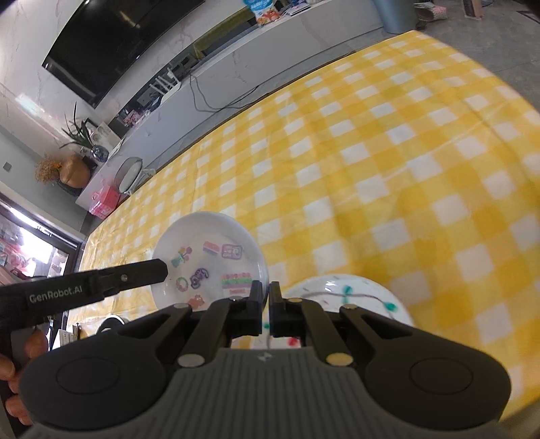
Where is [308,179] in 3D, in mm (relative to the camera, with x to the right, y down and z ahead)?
(53, -60, 312)

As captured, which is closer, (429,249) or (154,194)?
(429,249)

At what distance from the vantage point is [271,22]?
126.5cm

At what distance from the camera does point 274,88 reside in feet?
4.509

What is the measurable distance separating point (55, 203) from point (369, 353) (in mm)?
3164

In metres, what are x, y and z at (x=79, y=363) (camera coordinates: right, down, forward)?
(-0.048, 0.035, 0.044)

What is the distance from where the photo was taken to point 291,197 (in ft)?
1.029

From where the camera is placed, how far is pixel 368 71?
0.351 meters

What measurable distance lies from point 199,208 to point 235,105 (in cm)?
137.6

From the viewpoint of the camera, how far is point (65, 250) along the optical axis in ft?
7.328

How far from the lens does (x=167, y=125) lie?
1.686 meters

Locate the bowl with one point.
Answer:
(216,257)

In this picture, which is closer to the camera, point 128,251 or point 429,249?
point 429,249

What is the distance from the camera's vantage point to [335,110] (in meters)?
0.348

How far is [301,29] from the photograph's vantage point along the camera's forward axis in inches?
47.30

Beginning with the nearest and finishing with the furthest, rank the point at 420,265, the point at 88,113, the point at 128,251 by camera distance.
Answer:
the point at 420,265 < the point at 128,251 < the point at 88,113

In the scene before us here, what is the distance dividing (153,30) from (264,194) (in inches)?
68.17

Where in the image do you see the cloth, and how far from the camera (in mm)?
(388, 152), 263 mm

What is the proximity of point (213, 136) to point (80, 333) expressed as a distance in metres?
0.626
